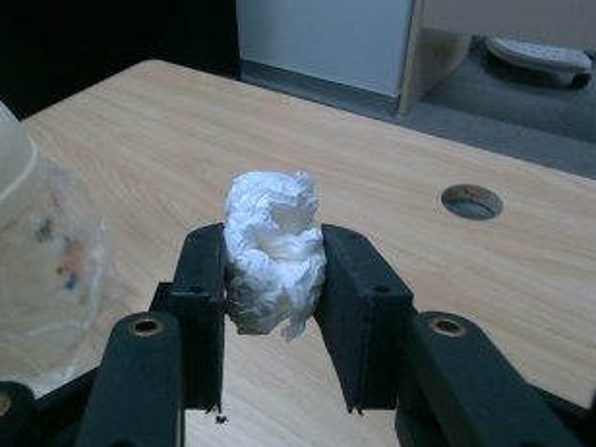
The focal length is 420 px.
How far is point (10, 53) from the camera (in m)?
1.295
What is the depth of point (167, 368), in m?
0.059
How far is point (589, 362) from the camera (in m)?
0.256
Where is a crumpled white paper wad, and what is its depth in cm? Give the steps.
Location: (273, 254)
Endpoints: (271, 172), (278, 325)
Size in the image = sqrt((278 - 271)^2 + (325 - 172)^2) = 153 px
True size ≈ 3.8 cm
Depth = focal length * true size / size in the image = 420 * 3.8 / 153 = 10.4 cm
